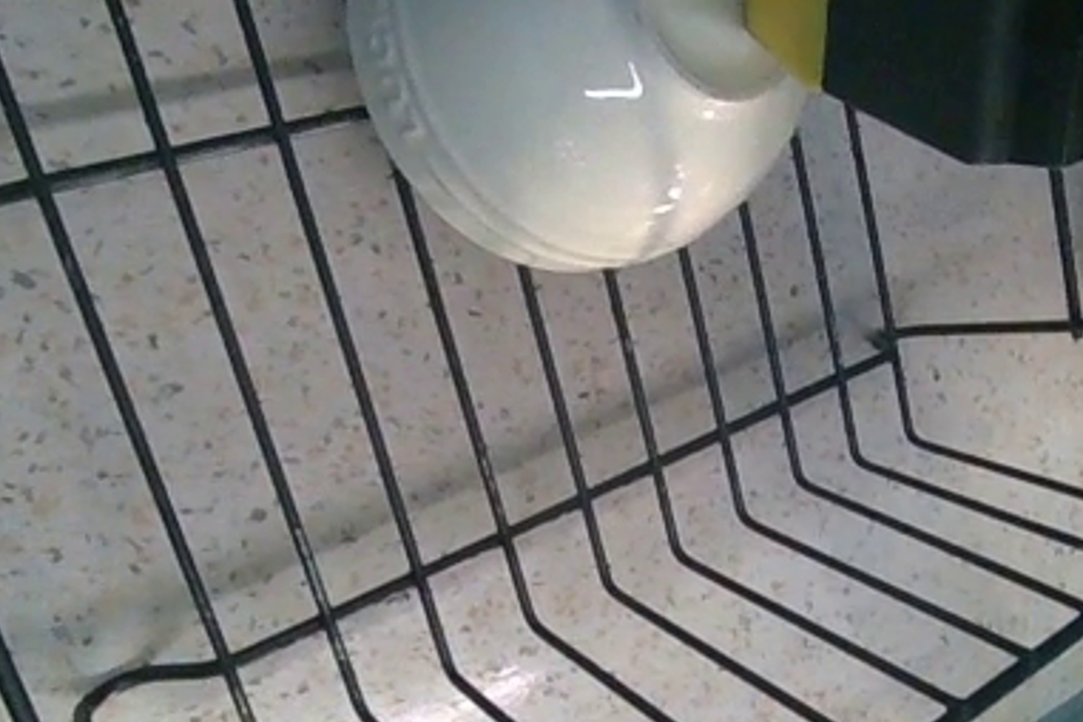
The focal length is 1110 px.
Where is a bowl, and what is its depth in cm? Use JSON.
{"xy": [569, 83], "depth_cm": 22.1}
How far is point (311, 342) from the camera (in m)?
0.276
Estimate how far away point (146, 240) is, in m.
0.252
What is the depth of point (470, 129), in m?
0.229
